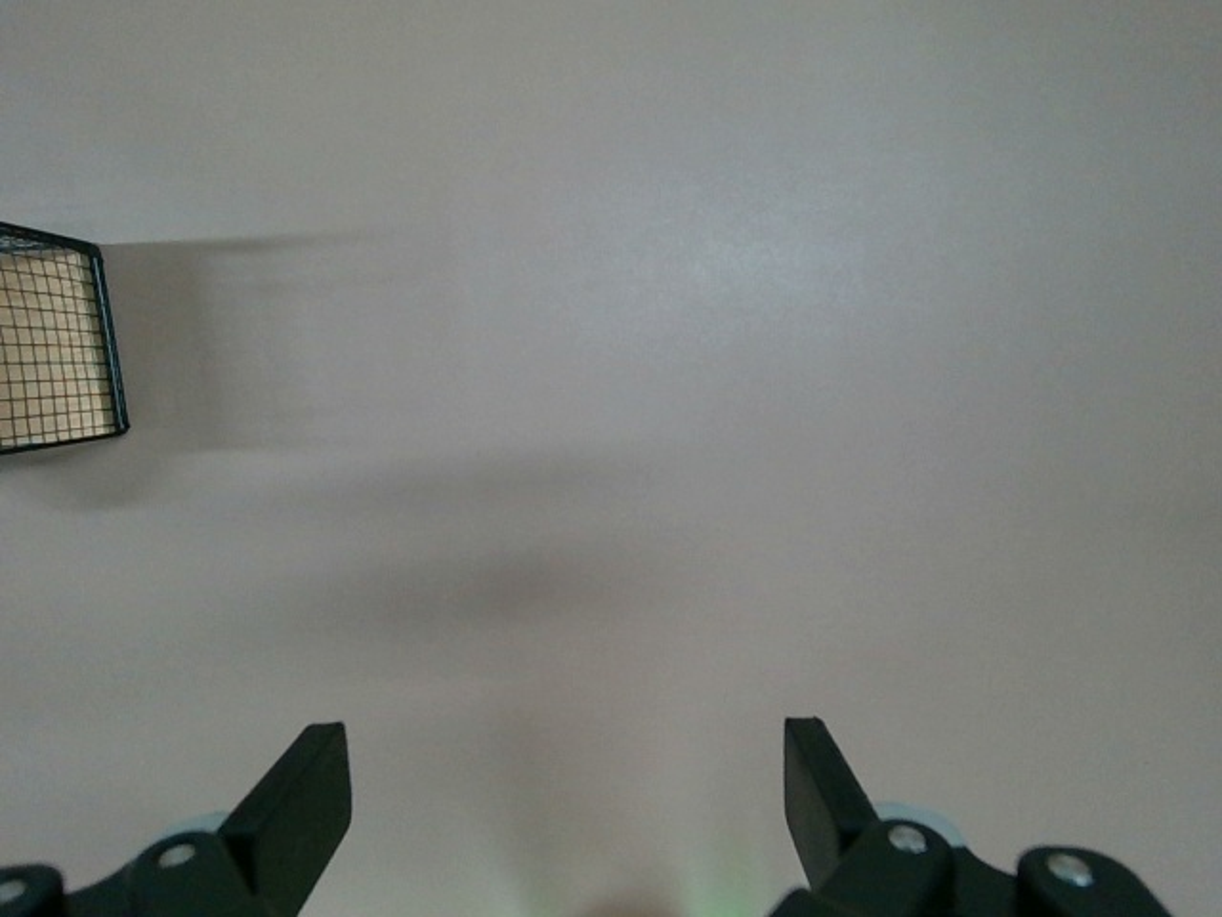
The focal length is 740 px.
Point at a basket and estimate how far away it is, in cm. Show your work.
Location: (60, 342)
Edge pixels: (64, 237), (64, 444)
Size in the image = 444 - 237 = 207 px
Physical size ≈ 16.5 cm
Distance = focal length * physical size / size in the image = 740 * 16.5 / 207 = 59.0 cm
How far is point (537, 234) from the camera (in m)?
0.599
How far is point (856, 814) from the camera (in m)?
0.114
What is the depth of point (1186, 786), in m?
0.666
